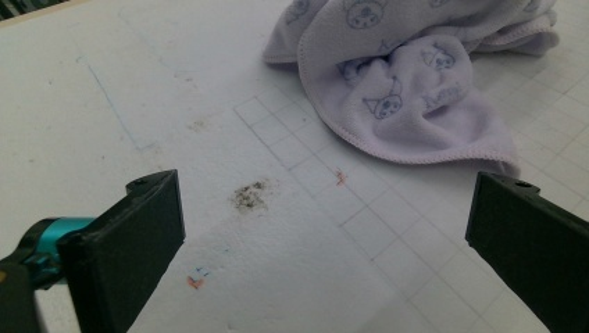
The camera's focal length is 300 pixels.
Please tell me the depth of the towel at (409, 83) as seen from the camera.
Answer: Approximately 190 millimetres.
Which of these is closer to the viewer: the point at (202, 250) or the point at (246, 135)?
Answer: The point at (202, 250) sits closer.
Which has the larger distance to the camera, the point at (325, 279) or the point at (39, 61)?
Answer: It would be the point at (39, 61).
